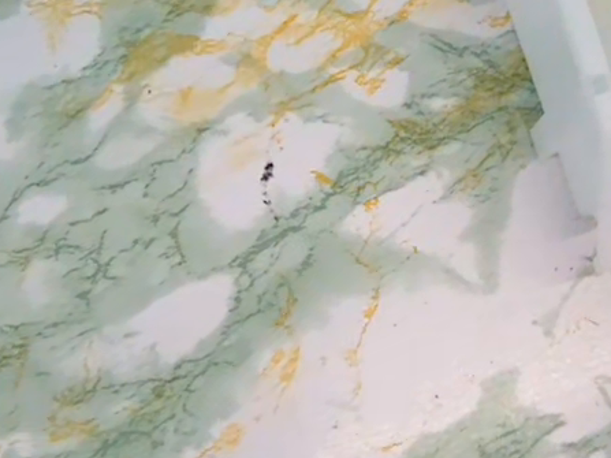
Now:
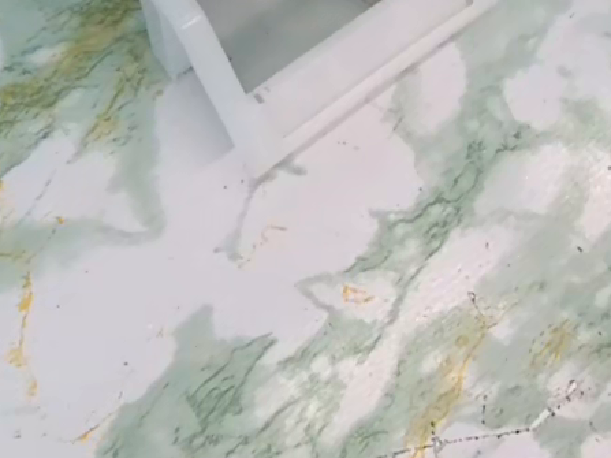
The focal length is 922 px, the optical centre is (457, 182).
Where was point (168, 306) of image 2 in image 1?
[483, 358]
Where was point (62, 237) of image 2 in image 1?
[412, 265]
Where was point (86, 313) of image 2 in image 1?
[415, 340]
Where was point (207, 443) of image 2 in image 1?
out of view
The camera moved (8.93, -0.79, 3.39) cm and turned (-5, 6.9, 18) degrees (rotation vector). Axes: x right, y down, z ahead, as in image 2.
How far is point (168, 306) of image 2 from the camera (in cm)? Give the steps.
Same point in image 1: (483, 358)
Lens distortion: small, but non-square pixels can throw off triangulation
Estimated depth ≈ 34.1 cm
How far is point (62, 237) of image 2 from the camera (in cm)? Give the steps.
Same point in image 1: (412, 265)
Lens distortion: small
Corrected for the turn = (412, 265) rotated by (5, -6.9, -18) degrees = (317, 213)
Shift in x = 317 - 62 = 255 px
Pixels from centre = 317 - 457 = -140 px
Depth = (focal length × move right - pixels from centre × move ahead) / shift = (922 × 8.93 - (-140) × 3.39) / 255 = (8233.46 - (-474.6)) / 255 = 8708.06 / 255 = 34.1 cm
